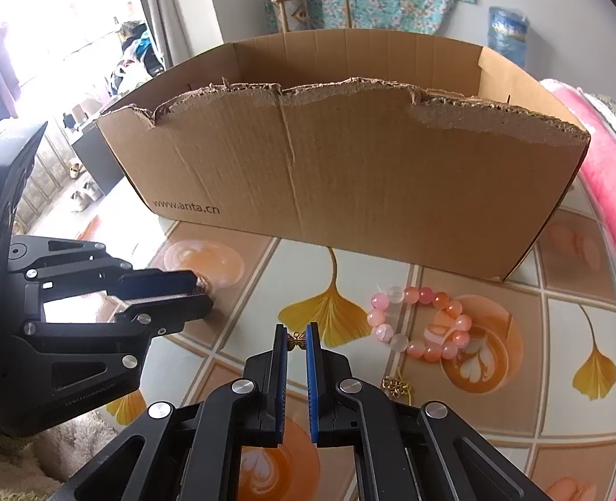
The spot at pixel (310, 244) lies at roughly 18.4 centimetres from the camera.
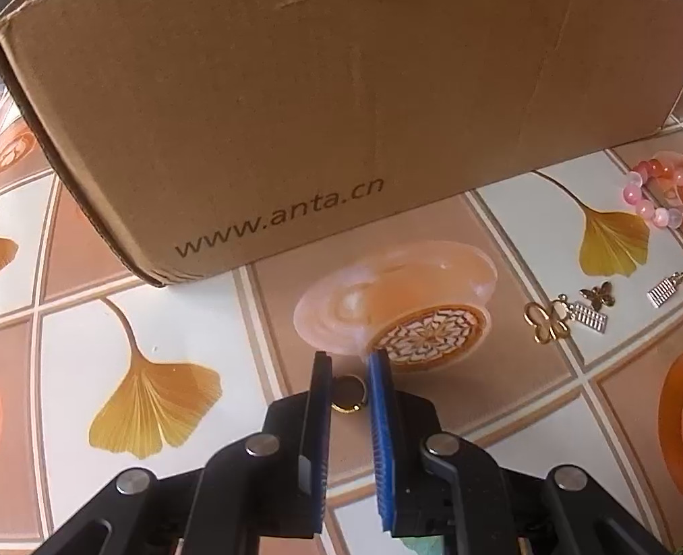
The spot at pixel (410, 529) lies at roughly 7.0 centimetres from the camera.
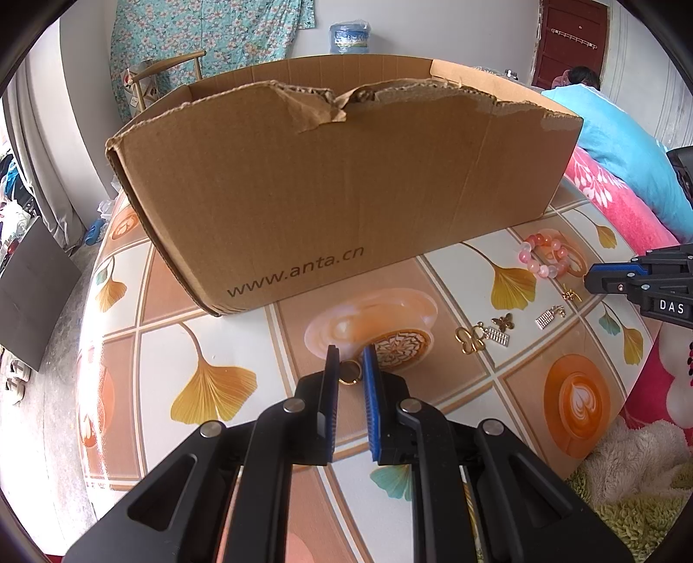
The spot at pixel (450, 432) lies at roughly 6.6 centimetres from the camera.
